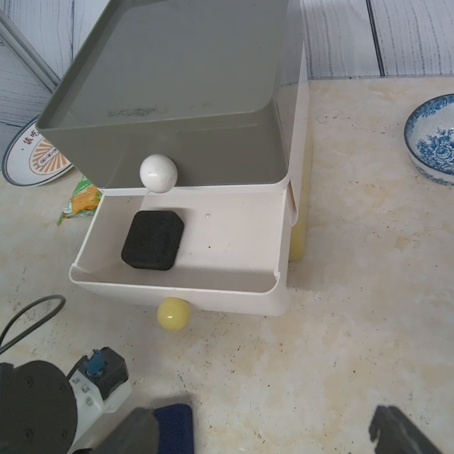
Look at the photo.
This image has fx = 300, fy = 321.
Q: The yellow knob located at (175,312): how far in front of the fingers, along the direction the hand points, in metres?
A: 0.145
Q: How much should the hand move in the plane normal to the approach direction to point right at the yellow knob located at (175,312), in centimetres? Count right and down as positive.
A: -7.9, 8.2
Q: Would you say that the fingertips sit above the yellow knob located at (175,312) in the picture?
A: no
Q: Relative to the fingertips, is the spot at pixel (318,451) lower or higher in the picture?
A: lower
